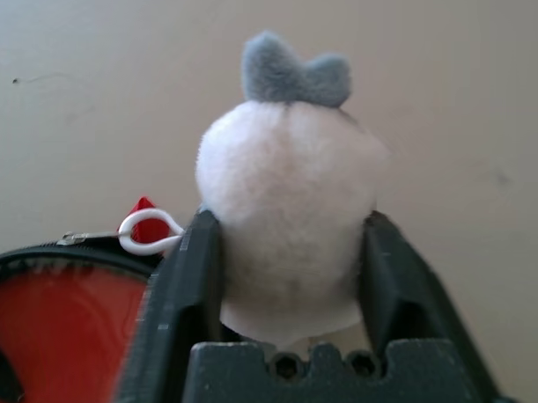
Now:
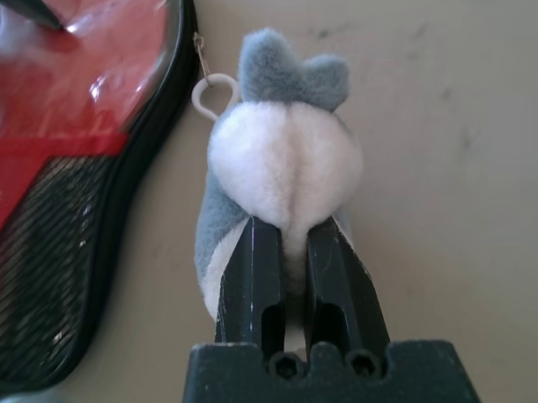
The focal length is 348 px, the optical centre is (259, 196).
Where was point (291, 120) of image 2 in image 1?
moved
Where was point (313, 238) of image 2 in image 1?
on the gripper
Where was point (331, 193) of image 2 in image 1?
moved
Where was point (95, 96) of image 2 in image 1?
out of view
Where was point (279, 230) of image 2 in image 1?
moved
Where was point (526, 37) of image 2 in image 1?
out of view
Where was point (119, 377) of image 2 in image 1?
out of view
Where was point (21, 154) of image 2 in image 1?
out of view
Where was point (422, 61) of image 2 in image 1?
out of view
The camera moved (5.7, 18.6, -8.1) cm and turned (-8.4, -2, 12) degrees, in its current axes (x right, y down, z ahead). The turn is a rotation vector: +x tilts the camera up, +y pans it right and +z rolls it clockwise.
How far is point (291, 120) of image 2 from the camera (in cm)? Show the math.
Same point in image 1: it moved, so can't triangulate
Depth ≈ 10.8 cm
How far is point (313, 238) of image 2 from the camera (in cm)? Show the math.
Same point in image 1: it moves with the camera, so can't triangulate
Depth ≈ 9.9 cm
